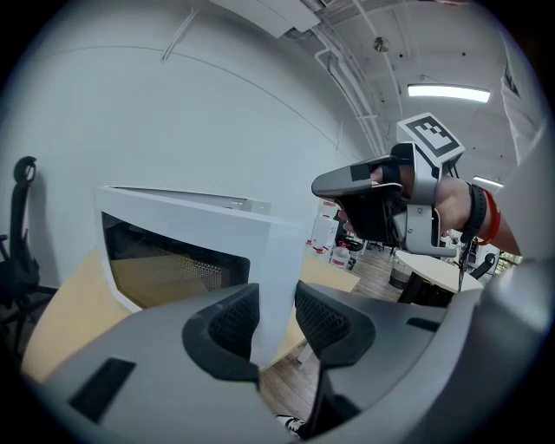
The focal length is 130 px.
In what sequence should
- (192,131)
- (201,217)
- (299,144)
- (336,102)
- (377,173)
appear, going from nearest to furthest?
1. (201,217)
2. (377,173)
3. (192,131)
4. (299,144)
5. (336,102)

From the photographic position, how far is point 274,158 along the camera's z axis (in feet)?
4.67

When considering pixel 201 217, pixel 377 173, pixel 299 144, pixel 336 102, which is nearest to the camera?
pixel 201 217

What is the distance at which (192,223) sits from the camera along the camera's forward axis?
7.9 cm

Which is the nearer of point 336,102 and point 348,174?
point 348,174

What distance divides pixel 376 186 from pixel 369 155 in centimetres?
559.7

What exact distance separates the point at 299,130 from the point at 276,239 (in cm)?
193.9

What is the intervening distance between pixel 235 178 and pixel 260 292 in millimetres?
1250

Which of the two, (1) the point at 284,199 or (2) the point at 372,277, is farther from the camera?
(2) the point at 372,277

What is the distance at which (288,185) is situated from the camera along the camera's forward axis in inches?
65.37

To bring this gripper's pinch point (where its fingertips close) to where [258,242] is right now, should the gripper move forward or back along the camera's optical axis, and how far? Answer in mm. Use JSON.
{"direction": "back", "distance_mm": 27}

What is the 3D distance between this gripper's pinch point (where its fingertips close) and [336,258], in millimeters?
2220

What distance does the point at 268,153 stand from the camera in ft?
4.45

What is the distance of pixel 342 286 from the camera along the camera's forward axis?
0.48m

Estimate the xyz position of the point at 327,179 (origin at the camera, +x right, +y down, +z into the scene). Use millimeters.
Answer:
(65, -50, 156)

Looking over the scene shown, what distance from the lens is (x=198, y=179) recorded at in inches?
38.52

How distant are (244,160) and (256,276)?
1310 millimetres

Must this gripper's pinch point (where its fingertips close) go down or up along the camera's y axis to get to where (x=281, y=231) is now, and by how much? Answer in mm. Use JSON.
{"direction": "up", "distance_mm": 46}

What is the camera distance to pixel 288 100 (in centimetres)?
131.5

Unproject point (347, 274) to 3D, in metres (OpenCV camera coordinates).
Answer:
(0.354, 0.275, 0.578)

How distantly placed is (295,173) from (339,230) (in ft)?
4.94

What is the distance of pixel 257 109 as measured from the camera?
1.12 meters

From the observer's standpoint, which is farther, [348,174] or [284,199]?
[284,199]

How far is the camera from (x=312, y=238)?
2298 mm

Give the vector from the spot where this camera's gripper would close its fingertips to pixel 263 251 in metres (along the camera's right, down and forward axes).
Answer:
(-0.016, -0.033, -0.027)

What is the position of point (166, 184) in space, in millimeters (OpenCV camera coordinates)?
(-841, -271, 826)

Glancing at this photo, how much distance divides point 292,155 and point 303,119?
612 mm
